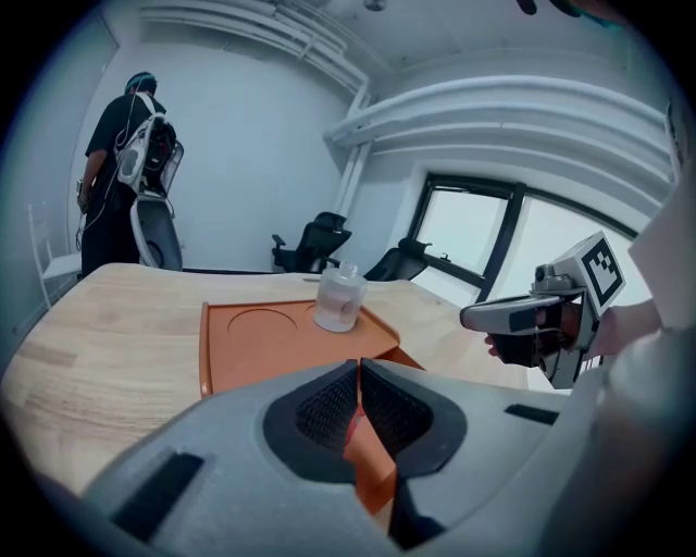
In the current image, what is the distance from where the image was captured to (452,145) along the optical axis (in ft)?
3.466

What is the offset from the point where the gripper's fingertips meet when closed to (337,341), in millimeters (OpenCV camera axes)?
(-26, 25, 91)

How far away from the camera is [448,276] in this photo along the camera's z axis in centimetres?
140.4

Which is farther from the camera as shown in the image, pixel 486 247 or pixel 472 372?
pixel 486 247

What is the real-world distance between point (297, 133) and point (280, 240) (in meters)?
1.311

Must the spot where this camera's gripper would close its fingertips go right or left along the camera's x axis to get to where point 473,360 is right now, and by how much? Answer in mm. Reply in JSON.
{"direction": "right", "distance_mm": 317}

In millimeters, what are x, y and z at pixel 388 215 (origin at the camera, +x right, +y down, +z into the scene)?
(370, -642, 1588)

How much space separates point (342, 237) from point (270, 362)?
4.913 feet

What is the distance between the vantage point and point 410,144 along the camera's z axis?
4.460ft

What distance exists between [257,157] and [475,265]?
241.2 cm

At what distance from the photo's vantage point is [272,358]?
0.142 meters

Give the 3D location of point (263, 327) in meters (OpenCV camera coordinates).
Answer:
(-0.105, 0.058, 0.178)

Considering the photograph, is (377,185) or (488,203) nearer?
(488,203)

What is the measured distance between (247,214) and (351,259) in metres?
1.320

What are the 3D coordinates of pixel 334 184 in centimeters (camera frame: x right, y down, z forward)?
(-24.1, -128.4, 204.2)

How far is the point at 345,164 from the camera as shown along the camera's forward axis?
6.571 ft

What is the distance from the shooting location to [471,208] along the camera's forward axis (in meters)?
1.247

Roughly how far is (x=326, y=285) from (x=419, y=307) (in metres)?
0.526

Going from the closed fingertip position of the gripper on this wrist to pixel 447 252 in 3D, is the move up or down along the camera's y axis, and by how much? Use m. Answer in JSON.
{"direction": "up", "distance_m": 0.304}

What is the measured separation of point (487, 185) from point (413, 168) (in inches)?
27.63

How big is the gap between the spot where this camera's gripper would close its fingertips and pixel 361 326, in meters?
0.139

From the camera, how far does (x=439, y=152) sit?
1161mm

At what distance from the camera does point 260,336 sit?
16.3 centimetres

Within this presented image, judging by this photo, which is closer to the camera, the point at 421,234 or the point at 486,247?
the point at 486,247

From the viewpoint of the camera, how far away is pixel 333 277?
0.205 meters

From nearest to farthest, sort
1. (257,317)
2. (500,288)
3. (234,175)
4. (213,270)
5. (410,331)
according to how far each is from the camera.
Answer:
(257,317), (410,331), (500,288), (234,175), (213,270)

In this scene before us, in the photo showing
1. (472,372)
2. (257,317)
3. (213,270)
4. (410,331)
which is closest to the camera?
(257,317)
